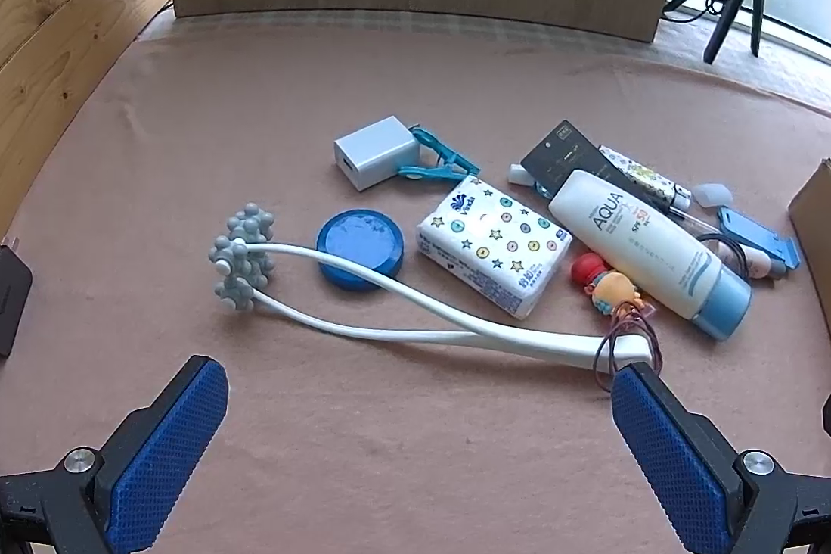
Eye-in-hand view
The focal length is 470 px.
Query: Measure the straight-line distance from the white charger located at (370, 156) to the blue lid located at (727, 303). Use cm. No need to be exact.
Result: 24
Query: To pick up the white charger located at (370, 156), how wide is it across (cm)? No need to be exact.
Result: 4
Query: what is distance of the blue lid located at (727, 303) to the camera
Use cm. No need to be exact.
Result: 23
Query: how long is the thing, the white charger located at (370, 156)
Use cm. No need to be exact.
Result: 5
